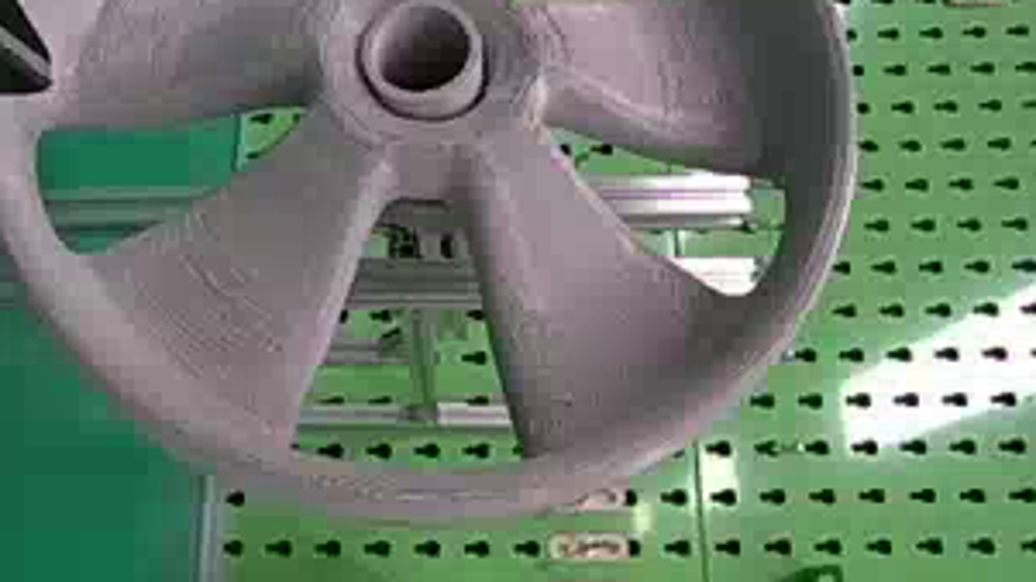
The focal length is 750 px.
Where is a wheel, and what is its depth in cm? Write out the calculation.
Pixel: (435, 70)
Edge pixels: (8, 249), (834, 249)
Size in the image = 834 − 8 = 826 px
True size ≈ 25.2 cm
Distance = focal length × true size ÷ size in the image = 750 × 25.2 ÷ 826 = 22.9 cm
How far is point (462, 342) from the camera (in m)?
0.800
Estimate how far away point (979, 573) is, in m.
0.720
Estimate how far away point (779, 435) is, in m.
0.761
